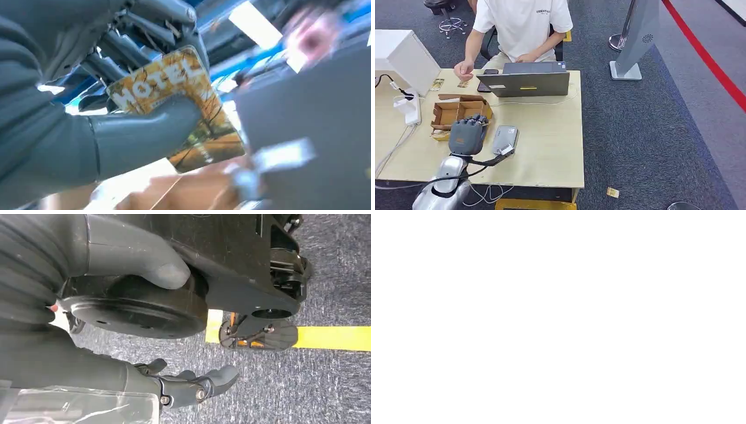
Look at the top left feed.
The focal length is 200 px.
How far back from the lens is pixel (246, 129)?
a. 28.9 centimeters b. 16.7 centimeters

a

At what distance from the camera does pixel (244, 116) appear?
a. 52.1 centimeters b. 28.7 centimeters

b

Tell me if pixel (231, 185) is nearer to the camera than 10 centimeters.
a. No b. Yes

a

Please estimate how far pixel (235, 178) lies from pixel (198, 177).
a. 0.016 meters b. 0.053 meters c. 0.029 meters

b

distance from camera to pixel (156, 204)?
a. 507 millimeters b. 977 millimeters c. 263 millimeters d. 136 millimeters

c

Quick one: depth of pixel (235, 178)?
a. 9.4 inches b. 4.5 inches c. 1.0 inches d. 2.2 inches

a

